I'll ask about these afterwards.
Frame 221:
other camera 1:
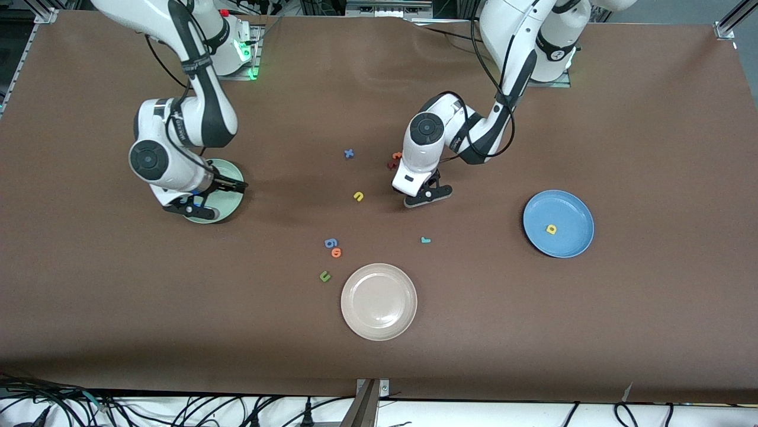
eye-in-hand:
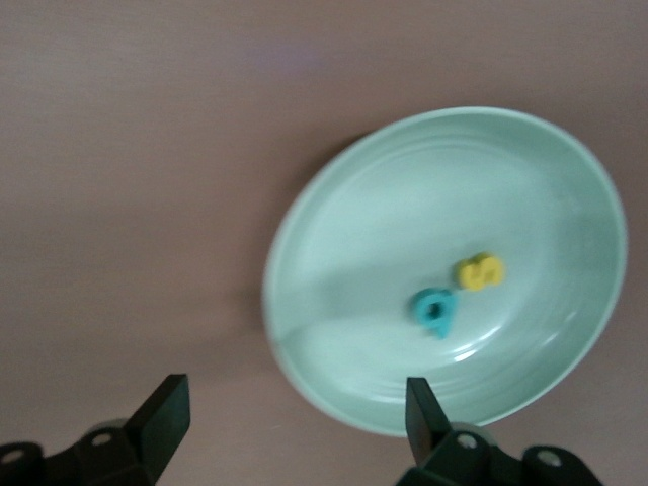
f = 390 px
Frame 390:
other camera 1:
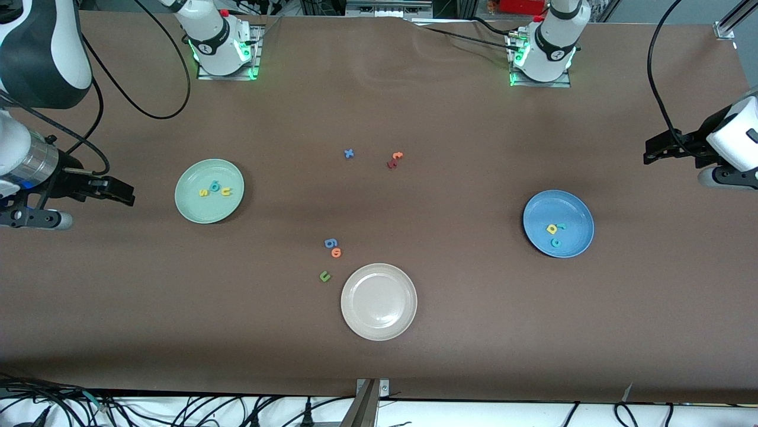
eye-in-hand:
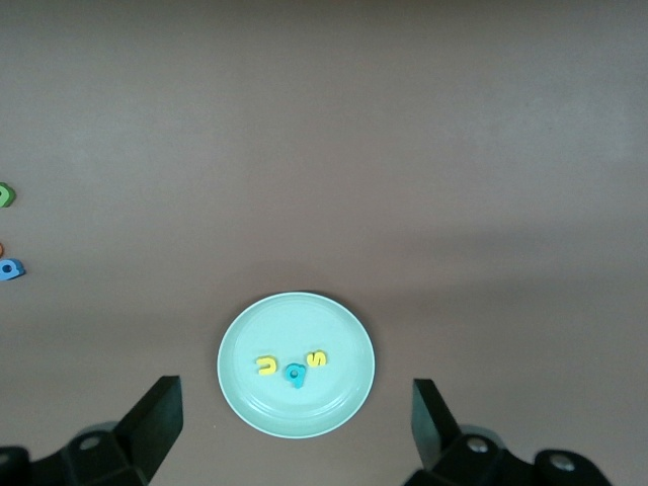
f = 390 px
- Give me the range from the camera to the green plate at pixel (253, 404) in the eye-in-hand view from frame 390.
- 51.5cm
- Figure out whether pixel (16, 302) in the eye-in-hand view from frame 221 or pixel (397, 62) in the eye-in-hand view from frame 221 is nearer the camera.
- Pixel (397, 62) in the eye-in-hand view from frame 221
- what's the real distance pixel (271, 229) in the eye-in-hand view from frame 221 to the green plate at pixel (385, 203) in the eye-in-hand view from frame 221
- 6.5cm
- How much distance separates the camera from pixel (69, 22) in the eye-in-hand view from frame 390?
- 44.1cm
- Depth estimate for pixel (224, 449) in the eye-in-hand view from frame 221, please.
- 27.6cm
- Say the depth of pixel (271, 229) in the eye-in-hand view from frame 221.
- 22.0cm
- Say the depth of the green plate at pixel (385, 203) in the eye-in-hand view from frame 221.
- 21.5cm
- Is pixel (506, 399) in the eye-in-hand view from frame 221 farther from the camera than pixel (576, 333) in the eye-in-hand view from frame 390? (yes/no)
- No
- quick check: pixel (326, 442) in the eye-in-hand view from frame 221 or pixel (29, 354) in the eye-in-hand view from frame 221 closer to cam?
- Pixel (29, 354) in the eye-in-hand view from frame 221
